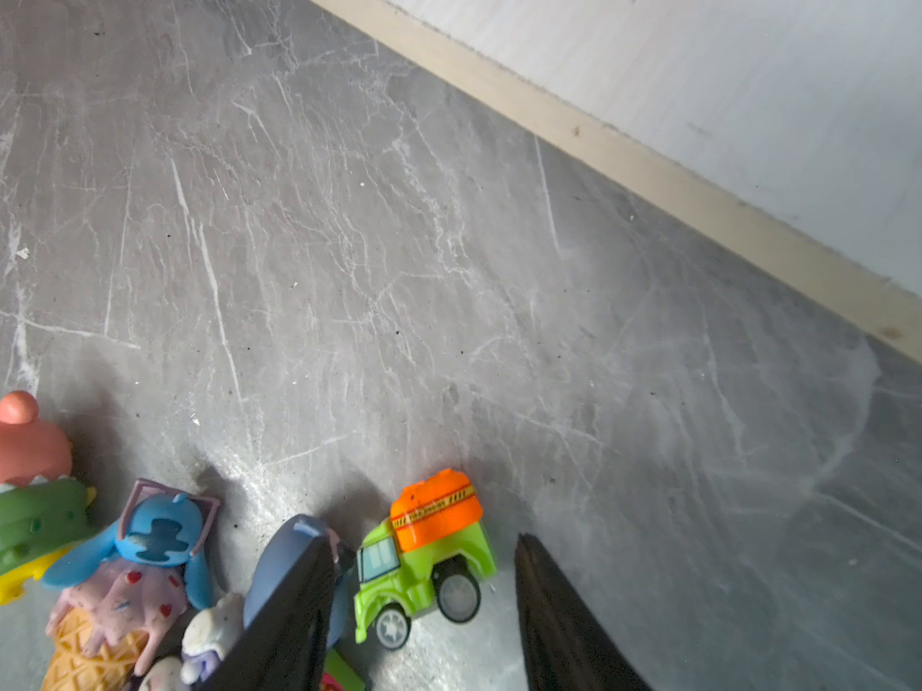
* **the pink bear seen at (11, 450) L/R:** Left.
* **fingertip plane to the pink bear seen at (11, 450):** 5.2 centimeters.
